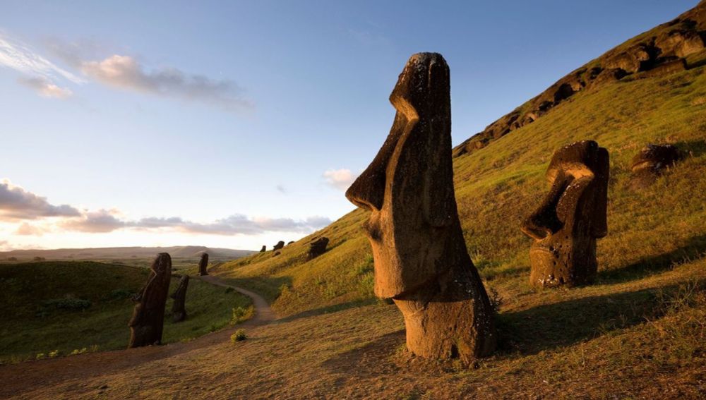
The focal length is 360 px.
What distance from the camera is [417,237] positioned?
6.71 metres

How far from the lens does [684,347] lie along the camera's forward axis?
5.06 meters

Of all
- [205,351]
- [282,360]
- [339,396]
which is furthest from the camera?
[205,351]

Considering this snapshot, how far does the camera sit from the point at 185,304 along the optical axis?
112ft

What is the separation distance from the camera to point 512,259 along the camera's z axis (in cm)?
1711

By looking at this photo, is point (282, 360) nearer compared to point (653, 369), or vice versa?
point (653, 369)

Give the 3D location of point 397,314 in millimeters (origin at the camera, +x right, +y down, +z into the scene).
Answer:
(1546, 3944, 12586)

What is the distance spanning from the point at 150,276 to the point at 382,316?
13042 mm

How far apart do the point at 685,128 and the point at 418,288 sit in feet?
94.7

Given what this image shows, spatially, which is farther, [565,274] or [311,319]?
[311,319]

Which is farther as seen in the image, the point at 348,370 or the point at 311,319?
the point at 311,319

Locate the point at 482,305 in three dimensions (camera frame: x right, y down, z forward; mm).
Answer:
(2420, 1978, 6816)

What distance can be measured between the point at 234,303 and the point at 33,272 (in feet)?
74.7

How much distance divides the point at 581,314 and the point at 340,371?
4981 millimetres

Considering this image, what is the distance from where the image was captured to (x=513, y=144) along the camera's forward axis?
63.0 metres

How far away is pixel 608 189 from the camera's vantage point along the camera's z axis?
20.9m

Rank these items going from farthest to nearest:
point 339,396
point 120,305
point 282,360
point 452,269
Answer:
1. point 120,305
2. point 282,360
3. point 452,269
4. point 339,396

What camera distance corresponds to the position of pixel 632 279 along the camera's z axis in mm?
10273

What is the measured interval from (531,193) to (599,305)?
18934 millimetres

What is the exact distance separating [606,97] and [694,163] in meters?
47.2

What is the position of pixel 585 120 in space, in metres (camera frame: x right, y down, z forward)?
(32.85, -11.27, 51.53)

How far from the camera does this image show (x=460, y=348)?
6.67 m

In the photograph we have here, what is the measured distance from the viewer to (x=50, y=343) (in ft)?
71.9
